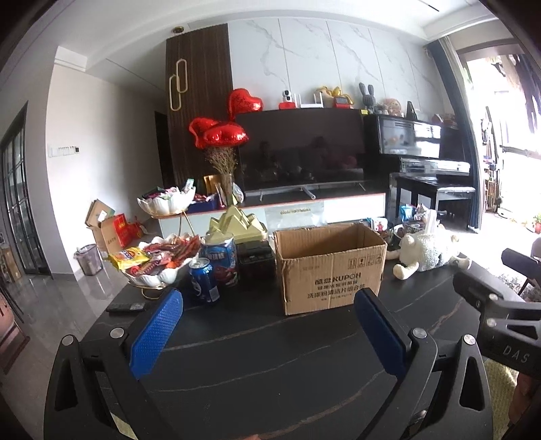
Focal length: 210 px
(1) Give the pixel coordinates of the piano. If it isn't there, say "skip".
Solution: <426, 159>
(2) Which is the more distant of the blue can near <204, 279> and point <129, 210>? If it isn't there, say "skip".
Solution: point <129, 210>
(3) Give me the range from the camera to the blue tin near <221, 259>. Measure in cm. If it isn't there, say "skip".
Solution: 53.8 centimeters
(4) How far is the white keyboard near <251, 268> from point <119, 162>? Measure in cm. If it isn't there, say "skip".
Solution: skip
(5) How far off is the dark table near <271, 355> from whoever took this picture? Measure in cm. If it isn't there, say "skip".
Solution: 34.2 centimeters
